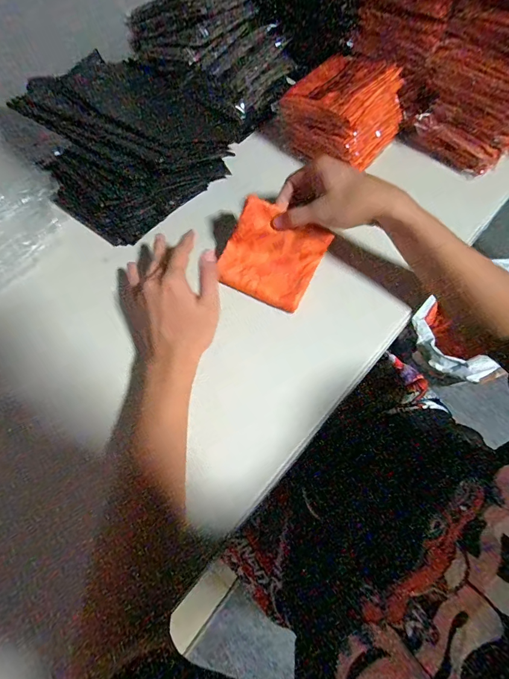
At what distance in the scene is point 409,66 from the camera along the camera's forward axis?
50.1cm

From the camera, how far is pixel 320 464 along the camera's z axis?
22.11 inches

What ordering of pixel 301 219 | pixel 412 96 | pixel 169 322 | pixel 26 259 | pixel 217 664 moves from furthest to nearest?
pixel 217 664 > pixel 412 96 > pixel 26 259 > pixel 301 219 > pixel 169 322

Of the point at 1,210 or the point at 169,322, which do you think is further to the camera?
the point at 1,210

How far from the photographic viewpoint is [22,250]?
1.516 feet

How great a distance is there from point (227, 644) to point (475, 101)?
120.6cm

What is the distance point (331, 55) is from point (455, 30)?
0.171 m

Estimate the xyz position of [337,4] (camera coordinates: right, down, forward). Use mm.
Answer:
(116, -470, 505)

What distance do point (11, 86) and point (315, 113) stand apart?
0.432 metres

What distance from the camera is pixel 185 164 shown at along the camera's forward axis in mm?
506

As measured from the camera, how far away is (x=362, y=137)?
0.500m

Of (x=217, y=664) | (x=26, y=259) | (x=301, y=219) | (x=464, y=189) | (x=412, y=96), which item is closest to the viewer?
(x=301, y=219)

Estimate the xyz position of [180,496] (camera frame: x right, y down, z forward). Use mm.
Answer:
(-75, 158, 361)

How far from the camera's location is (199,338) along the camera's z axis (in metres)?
0.386

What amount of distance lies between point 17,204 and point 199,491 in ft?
1.351

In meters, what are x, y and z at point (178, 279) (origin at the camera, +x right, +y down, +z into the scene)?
(-0.080, -0.063, 0.378)

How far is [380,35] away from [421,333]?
0.576 metres

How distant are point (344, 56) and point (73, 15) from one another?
406 millimetres

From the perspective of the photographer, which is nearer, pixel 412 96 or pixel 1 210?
pixel 1 210

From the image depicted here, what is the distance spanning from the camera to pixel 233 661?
874mm

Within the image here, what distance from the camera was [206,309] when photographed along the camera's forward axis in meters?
0.384

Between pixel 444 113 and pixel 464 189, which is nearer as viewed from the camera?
pixel 444 113

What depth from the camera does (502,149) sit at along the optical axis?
505mm
